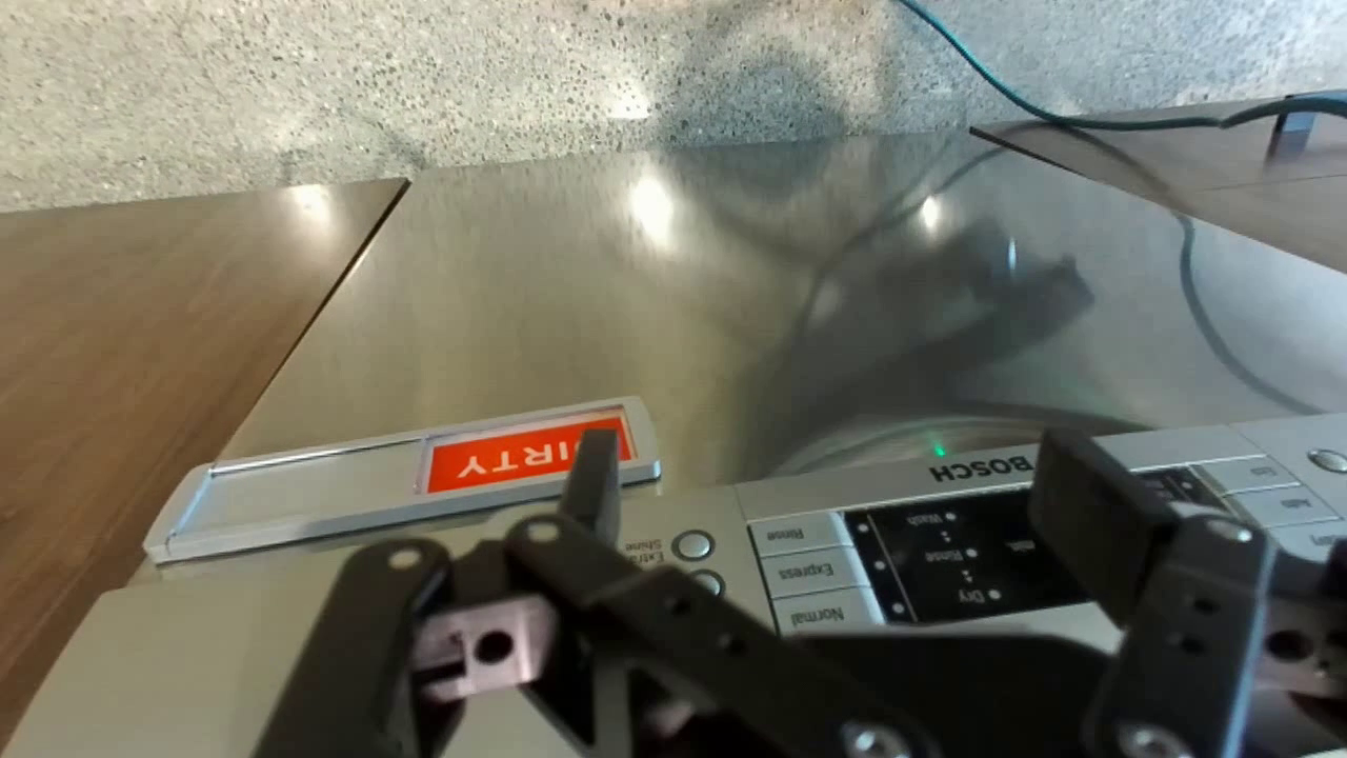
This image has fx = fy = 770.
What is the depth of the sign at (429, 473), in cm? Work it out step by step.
Real span ≈ 17.2 cm
Edge pixels: (157, 519), (655, 436)
Apparent span = √((655 - 157)² + (519 - 436)²) = 505 px
Distance from the camera = focal length · real span / apparent span = 770 · 17.2 / 505 = 26.2 cm
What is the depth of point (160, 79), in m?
0.787
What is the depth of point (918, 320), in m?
0.398
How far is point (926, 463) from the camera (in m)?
0.259
